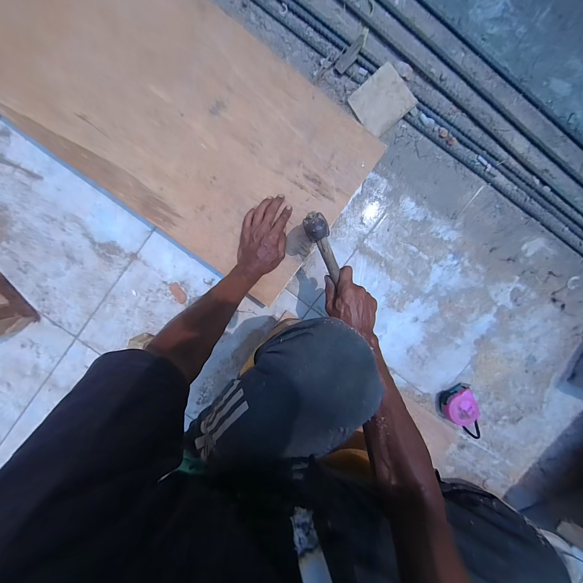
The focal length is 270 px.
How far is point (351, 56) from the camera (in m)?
0.560
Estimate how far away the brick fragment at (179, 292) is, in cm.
62.8
